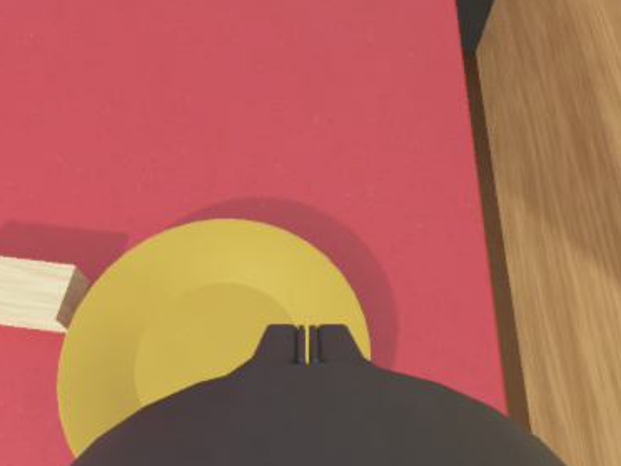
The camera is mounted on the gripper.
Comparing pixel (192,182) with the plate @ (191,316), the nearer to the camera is the plate @ (191,316).
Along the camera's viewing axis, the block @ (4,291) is 12.6 inches out.
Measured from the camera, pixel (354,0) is 19.6 inches away.
